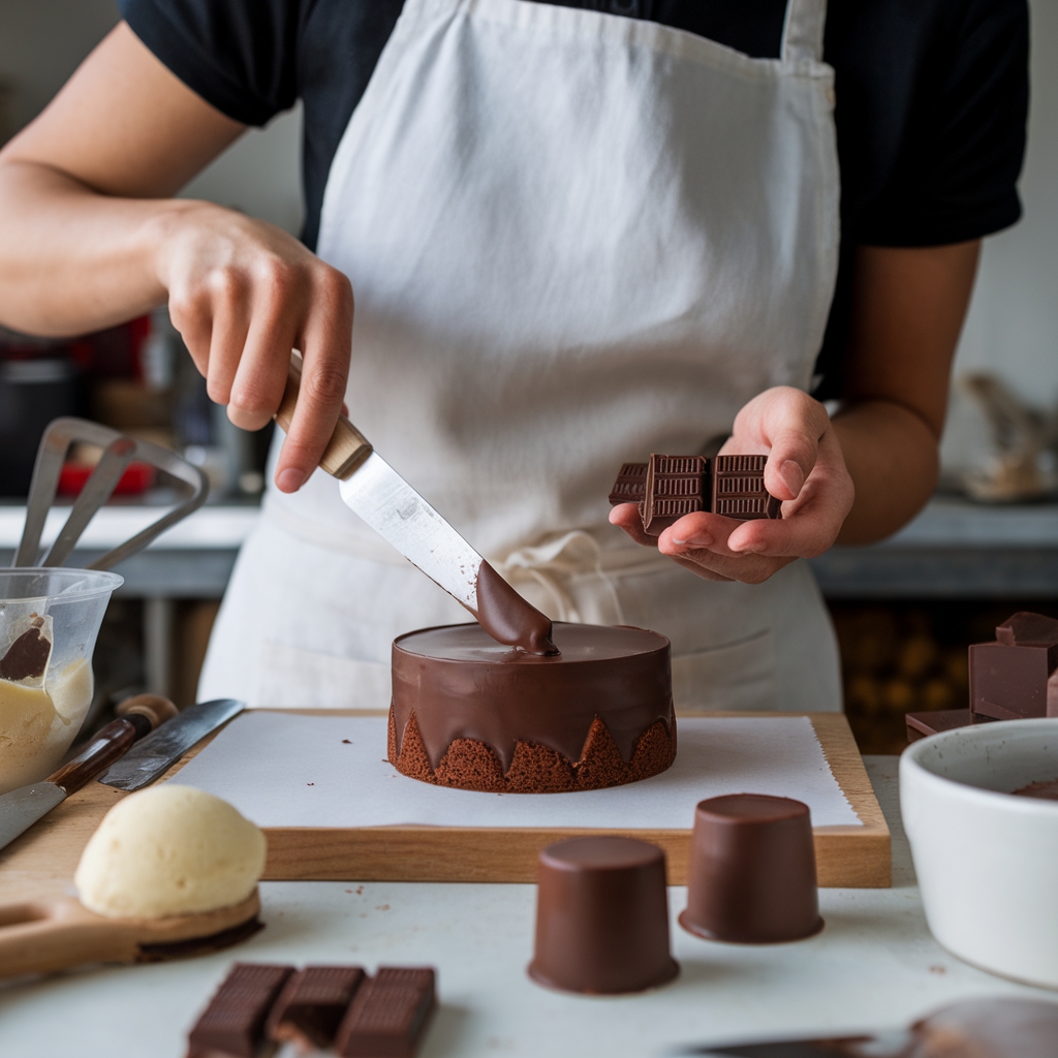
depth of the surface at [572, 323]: 1.03 m
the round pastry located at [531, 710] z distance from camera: 0.84 m
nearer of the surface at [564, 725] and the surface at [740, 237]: The surface at [564, 725]
